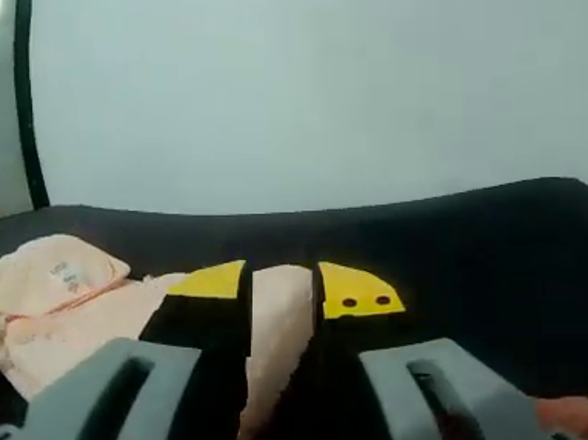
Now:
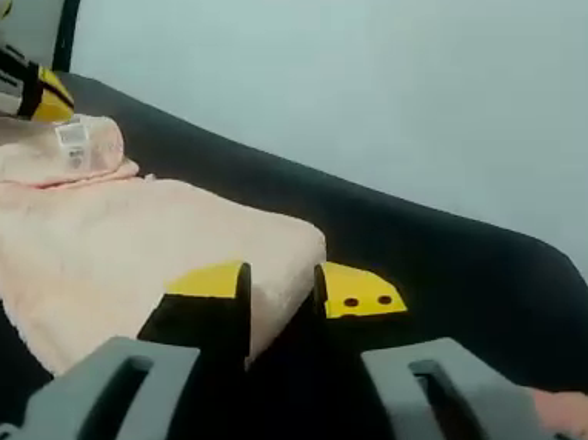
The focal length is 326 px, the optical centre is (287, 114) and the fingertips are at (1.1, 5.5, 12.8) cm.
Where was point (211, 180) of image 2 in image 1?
[208, 261]
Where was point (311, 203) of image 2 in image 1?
[313, 247]
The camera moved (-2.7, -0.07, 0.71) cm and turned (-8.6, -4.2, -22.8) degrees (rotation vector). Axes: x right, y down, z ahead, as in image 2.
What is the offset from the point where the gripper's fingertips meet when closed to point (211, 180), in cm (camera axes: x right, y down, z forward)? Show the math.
Match in image 1: (208, 261)
Lens distortion: too large to triangulate
Estimated depth: about 33.4 cm
Right of the camera: about -8.1 cm
Down from the camera: about 7.0 cm
Offset = (right, down, depth) - fingertips = (-8.1, 7.0, 33.4) - (1.1, 5.5, 12.8) = (-9.2, 1.5, 20.6) cm
Between the fingers? no
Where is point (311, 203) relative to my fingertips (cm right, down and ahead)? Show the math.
Match in image 1: (313, 247)
Lens distortion: too large to triangulate
Estimated depth: about 33.5 cm
Right of the camera: about 2.5 cm
Down from the camera: about 9.4 cm
Offset = (right, down, depth) - fingertips = (2.5, 9.4, 33.5) - (1.1, 5.5, 12.8) = (1.4, 3.9, 20.7) cm
Between the fingers? no
